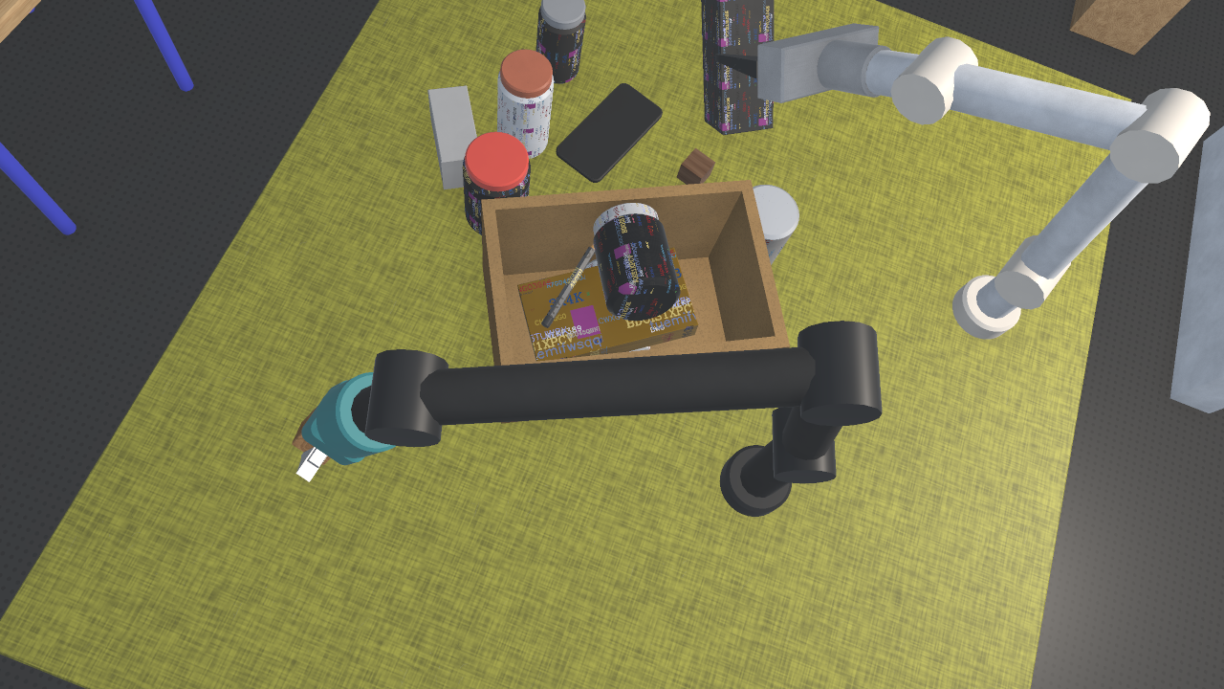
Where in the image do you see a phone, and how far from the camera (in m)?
(608, 132), 1.193 m

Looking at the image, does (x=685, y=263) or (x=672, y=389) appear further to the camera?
(x=685, y=263)

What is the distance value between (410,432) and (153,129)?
4.763 ft

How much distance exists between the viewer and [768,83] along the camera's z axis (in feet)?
3.291

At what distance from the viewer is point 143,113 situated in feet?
6.013

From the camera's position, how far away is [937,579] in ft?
3.430

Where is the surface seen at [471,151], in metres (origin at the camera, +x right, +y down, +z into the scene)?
(-0.159, -0.218, 1.018)

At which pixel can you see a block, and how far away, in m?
[695,168], 1.162 m

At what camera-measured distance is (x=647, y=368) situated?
68.7cm

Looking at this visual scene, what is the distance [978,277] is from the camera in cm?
115.8

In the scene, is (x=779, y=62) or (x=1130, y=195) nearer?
(x=1130, y=195)

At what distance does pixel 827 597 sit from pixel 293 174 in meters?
0.822

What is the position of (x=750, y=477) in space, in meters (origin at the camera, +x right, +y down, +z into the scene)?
(0.152, 0.147, 0.987)

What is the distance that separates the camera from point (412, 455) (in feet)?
3.344

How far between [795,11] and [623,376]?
85.1cm

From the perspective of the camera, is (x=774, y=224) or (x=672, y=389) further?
(x=774, y=224)

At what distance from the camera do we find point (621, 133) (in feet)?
3.921

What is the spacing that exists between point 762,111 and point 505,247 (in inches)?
14.97

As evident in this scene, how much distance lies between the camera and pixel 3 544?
151.9 cm
